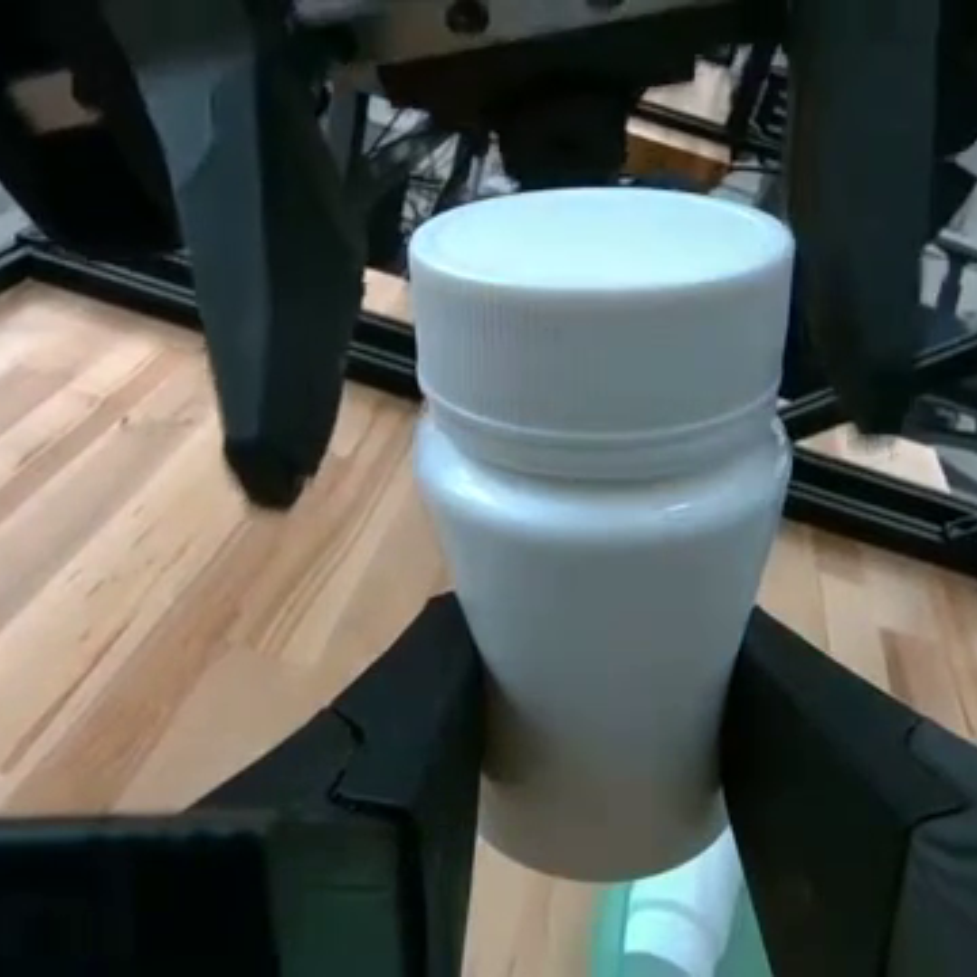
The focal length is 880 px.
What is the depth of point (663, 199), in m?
0.088
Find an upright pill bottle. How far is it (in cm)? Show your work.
Location: (601, 489)
Endpoints: (441, 534), (774, 534)
Size in pixels = 774 - 441 = 333 px
Real size ~ 3.1 cm
Distance = focal length * real size / size in pixels = 880 * 3.1 / 333 = 8.2 cm
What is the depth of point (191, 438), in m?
0.541
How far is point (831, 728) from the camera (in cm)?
7.3
